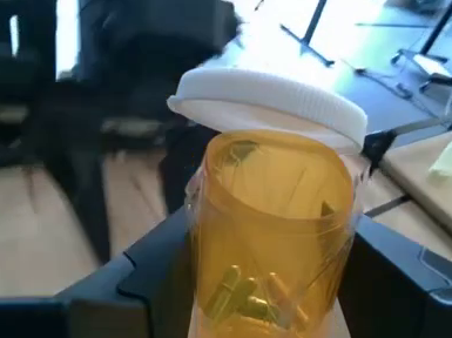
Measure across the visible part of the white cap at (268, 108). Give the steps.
True size ≈ 1.3 cm
Edge pixels: (265, 129), (273, 75)
Apparent size = √((273 − 265)² + (129 − 75)²) = 55 px
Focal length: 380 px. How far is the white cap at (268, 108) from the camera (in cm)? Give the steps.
Depth = focal length × true size / apparent size = 380 × 1.3 / 55 = 9.0 cm
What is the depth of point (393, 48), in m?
3.977
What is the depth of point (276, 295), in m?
0.085
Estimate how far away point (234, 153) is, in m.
0.092
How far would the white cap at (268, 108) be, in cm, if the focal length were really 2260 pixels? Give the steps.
Depth = focal length × true size / apparent size = 2260 × 1.3 / 55 = 53.4 cm
